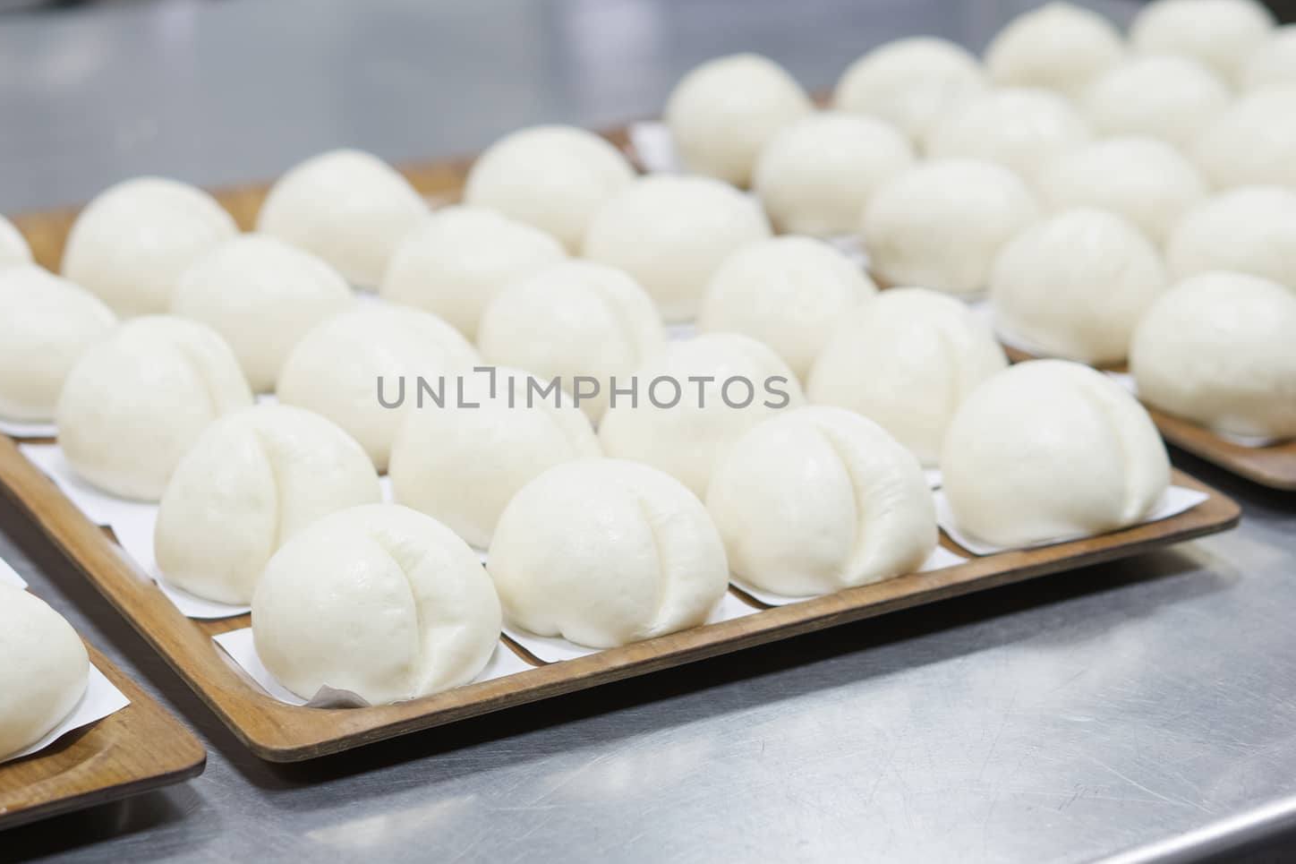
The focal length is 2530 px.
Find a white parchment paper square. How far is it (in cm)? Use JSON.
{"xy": [281, 692], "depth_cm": 81.3}
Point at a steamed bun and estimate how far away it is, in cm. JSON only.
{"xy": [608, 556], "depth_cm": 83.0}
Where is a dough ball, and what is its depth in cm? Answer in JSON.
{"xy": [376, 608], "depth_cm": 79.7}
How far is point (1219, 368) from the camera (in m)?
0.984
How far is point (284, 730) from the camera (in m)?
0.778
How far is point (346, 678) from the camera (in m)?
0.796
